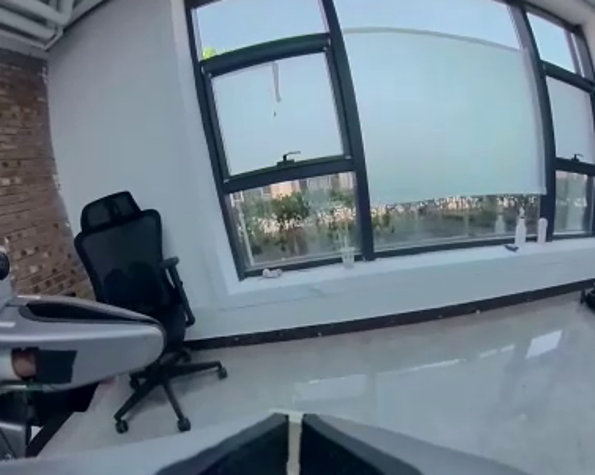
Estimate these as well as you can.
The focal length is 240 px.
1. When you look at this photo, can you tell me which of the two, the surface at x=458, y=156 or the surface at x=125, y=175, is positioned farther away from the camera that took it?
The surface at x=458, y=156.
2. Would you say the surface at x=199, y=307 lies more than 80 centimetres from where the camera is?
Yes.
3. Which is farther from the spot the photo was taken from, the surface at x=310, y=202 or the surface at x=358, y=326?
The surface at x=310, y=202.
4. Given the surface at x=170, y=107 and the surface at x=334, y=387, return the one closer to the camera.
The surface at x=334, y=387.
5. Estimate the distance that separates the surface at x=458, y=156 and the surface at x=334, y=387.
~175 centimetres.
